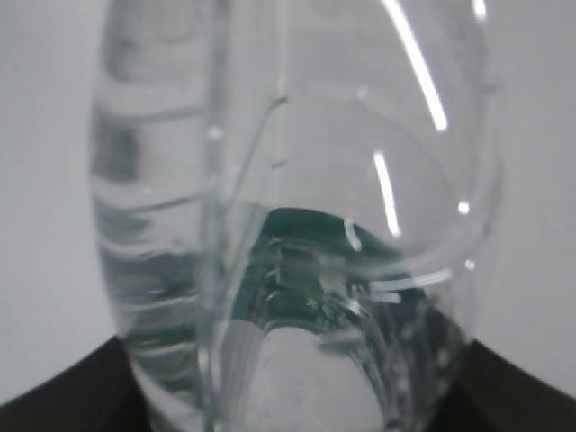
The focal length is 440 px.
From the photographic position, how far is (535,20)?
0.215 metres

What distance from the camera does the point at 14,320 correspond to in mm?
188

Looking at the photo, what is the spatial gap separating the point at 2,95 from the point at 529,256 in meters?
0.254

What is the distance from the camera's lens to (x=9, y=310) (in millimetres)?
188

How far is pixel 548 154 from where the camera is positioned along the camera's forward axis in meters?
0.216

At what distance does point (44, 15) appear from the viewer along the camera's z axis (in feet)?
0.658

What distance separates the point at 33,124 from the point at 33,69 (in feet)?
0.081

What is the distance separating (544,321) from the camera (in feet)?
0.695

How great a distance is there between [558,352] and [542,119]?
11.1 cm

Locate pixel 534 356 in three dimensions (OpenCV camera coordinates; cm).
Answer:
(11.6, 7.5, 21.2)

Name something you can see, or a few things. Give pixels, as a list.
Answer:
- bottle [288, 226]

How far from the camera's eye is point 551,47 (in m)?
0.213

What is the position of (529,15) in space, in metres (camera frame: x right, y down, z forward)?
(0.117, -0.089, 0.216)

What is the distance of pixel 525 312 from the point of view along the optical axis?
0.217 metres

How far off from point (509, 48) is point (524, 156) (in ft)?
0.183
